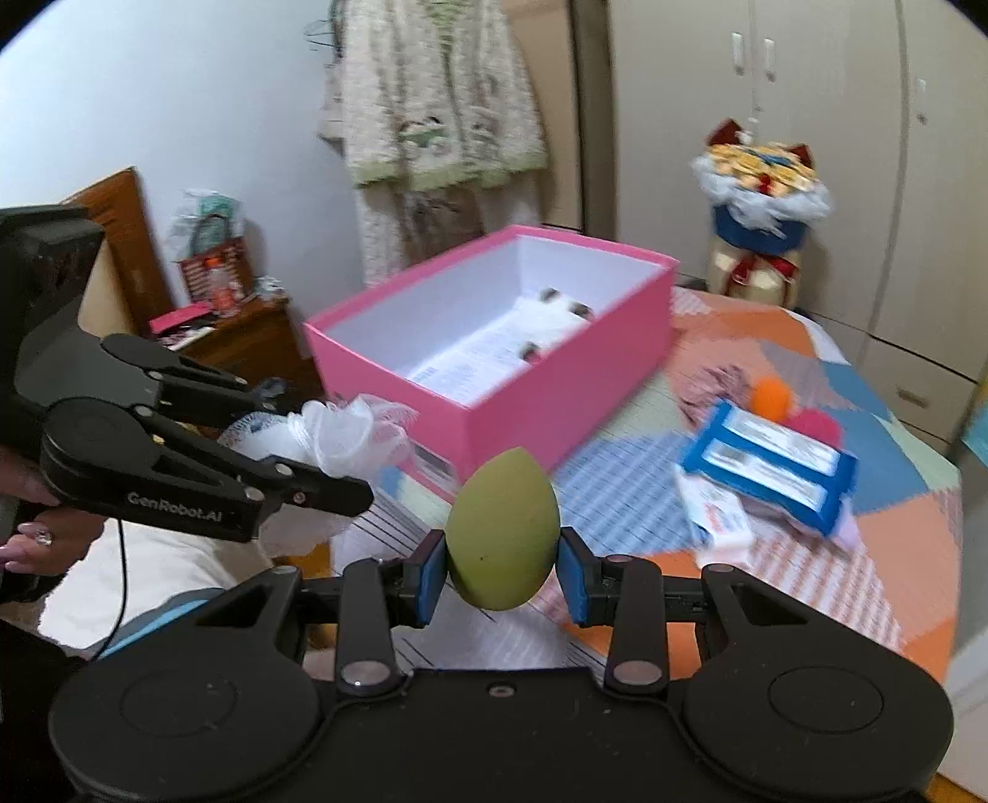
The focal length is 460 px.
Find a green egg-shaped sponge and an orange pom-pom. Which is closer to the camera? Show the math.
Green egg-shaped sponge: pixel (502, 528), depth ≈ 12.9 cm
Orange pom-pom: pixel (770, 394), depth ≈ 33.9 cm
Depths: 12.9 < 33.9
Answer: green egg-shaped sponge
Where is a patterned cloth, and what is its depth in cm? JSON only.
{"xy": [859, 592], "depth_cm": 24.0}
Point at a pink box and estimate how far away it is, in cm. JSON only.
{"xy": [368, 341], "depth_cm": 41.5}
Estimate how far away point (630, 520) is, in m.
0.318
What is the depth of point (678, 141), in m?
0.853
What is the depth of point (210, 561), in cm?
62.1
